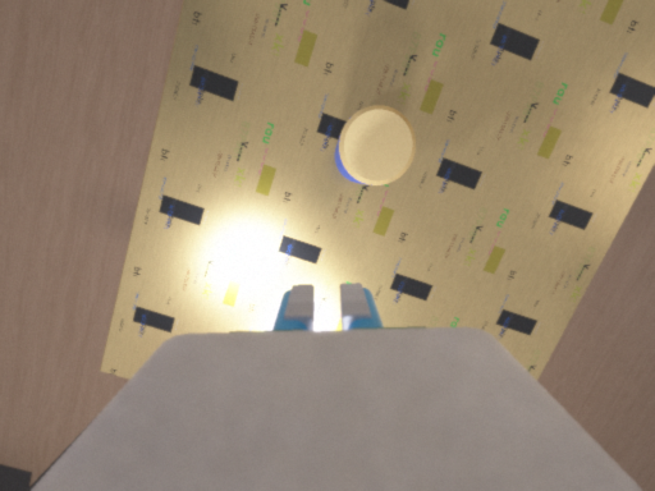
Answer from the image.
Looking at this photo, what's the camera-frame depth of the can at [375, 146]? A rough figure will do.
27 centimeters

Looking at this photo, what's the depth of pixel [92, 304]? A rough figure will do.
126 centimeters

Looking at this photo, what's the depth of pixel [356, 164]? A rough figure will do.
27 centimeters

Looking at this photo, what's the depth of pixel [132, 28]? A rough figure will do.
106 centimeters

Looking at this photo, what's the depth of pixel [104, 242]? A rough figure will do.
121 centimeters

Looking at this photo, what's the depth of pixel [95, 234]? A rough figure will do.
120 centimeters

